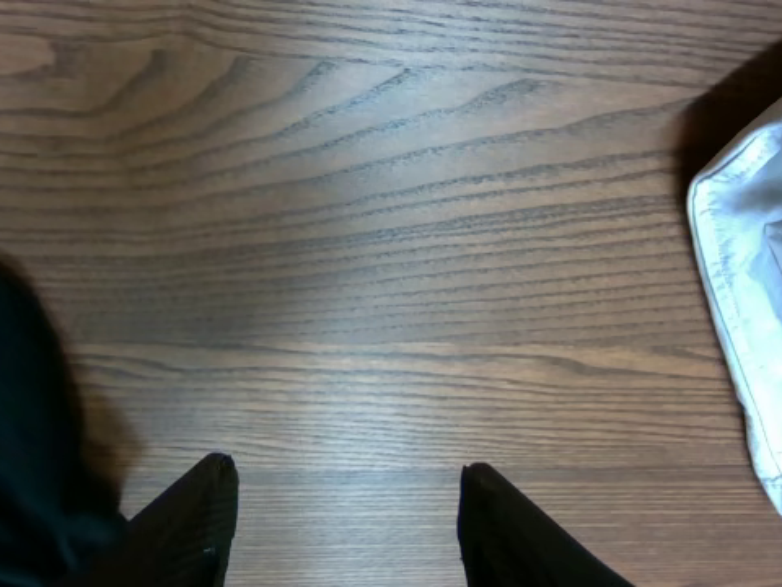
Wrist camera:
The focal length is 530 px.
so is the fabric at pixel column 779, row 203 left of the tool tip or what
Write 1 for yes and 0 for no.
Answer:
0
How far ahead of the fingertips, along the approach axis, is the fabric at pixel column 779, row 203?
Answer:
0.158 metres
